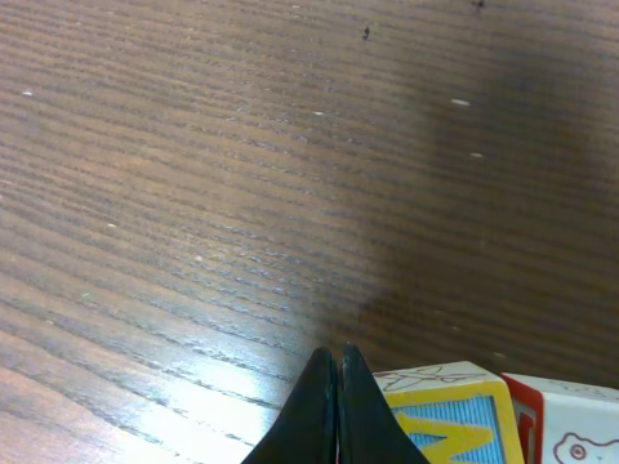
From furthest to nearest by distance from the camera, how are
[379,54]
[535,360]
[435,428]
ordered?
1. [379,54]
2. [535,360]
3. [435,428]

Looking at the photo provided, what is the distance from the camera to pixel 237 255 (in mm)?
128

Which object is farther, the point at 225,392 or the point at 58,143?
the point at 58,143

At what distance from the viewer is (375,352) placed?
11.8cm

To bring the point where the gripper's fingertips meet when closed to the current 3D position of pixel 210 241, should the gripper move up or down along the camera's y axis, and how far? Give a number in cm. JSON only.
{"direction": "up", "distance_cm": 3.1}

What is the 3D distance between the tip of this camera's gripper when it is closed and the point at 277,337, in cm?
3.0

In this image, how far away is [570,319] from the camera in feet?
0.370

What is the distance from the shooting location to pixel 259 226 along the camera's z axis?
0.128 m

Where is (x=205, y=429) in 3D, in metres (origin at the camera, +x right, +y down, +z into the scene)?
(-0.029, 0.056, 0.120)

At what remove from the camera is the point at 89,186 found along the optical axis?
13.8cm

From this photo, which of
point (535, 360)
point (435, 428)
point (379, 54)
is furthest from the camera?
point (379, 54)

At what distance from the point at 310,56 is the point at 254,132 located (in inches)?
1.24

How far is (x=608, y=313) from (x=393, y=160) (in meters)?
0.074

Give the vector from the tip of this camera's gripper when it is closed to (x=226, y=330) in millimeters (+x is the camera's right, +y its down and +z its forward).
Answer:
(-28, -6, 29)

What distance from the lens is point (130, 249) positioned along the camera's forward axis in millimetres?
132

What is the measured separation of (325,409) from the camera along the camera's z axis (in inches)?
2.62

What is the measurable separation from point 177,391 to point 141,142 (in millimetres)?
79

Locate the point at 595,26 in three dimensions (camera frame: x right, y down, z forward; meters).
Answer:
(0.091, -0.065, 0.127)

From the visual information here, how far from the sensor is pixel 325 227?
126mm

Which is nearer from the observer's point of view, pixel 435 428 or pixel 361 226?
pixel 435 428

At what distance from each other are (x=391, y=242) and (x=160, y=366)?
7.7 cm

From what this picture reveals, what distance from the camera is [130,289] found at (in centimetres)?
13.0

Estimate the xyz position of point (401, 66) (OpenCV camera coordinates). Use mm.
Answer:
(30, -53, 132)

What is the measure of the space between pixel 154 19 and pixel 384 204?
0.103m

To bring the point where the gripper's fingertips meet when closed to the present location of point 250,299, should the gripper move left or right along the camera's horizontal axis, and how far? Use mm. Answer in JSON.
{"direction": "left", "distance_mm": 21}

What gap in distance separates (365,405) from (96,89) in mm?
136

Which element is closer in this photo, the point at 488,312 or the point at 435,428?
the point at 435,428
